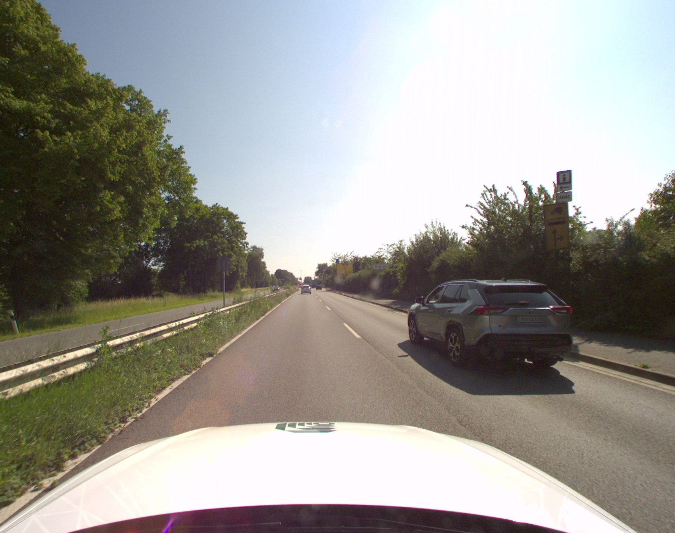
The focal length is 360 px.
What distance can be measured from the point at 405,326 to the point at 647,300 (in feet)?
22.0

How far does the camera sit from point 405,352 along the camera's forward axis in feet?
27.9

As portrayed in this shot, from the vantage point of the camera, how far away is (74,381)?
3950 millimetres

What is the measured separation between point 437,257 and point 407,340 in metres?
12.8

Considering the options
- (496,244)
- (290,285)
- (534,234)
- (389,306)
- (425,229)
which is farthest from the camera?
(290,285)

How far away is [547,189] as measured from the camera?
15.5 m

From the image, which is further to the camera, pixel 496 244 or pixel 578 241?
pixel 496 244

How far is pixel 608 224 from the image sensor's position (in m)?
10.6

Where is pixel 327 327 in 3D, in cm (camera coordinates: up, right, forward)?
(-223, -43, 1317)

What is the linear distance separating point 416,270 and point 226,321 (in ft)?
62.9

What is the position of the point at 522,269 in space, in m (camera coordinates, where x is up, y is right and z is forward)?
(-0.16, 6.79, 14.34)

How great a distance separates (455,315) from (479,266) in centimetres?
1120

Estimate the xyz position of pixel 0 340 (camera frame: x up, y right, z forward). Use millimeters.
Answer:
(-2842, -13191, 12663)

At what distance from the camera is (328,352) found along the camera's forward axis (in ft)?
27.1

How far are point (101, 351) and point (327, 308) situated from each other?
19669 millimetres

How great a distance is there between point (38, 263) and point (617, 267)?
24.6 m

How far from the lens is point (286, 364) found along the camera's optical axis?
274 inches

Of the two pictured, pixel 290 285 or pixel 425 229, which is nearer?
pixel 425 229

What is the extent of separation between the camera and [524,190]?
14.0 meters

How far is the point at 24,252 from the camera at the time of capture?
58.5ft

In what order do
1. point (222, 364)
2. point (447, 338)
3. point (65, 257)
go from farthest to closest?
1. point (65, 257)
2. point (447, 338)
3. point (222, 364)

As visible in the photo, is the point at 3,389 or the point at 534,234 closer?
the point at 3,389

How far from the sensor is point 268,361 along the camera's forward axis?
727cm
